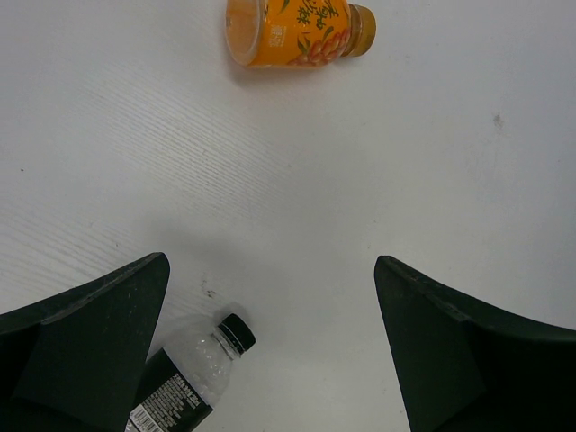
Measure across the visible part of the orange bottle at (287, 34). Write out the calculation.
Physical size ≈ 12.1 cm
Edge pixels: (226, 34), (374, 34)
Size in the image = 374 − 226 = 148 px
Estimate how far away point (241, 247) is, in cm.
30.4
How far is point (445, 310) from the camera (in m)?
0.086
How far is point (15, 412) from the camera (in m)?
0.069
